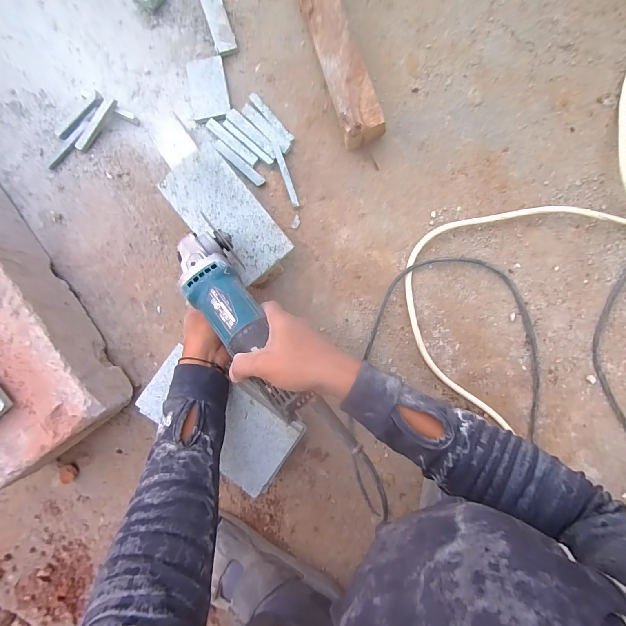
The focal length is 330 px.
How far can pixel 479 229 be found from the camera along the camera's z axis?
476mm

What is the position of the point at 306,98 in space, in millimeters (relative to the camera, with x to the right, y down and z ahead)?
(-11, -340, 500)

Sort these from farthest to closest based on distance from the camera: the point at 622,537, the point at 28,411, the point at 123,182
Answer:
the point at 123,182, the point at 28,411, the point at 622,537

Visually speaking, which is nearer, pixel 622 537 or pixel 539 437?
pixel 622 537

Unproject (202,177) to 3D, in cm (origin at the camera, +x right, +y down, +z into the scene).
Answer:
(-15.9, -19.6, 45.7)

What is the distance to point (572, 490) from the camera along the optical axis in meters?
0.248

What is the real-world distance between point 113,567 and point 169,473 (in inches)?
2.82

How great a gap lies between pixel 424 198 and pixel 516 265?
0.541 feet

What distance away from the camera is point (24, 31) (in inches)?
20.87

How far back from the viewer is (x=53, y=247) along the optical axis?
52.9cm

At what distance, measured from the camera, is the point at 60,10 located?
52.8cm

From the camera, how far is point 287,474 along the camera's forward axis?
19.90 inches

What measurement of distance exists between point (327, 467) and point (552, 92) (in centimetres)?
64.7

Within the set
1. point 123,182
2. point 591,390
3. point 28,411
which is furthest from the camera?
point 123,182

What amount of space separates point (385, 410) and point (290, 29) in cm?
59.4

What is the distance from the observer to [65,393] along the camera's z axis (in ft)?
1.384

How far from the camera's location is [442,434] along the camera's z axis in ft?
0.894

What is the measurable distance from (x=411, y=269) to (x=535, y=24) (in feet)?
1.367

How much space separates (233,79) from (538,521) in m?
0.660

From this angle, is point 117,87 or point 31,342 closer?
point 31,342

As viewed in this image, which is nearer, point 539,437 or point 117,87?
point 539,437

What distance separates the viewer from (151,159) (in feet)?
1.690

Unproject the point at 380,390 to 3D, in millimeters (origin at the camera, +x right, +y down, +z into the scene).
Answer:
(57, 65, 282)
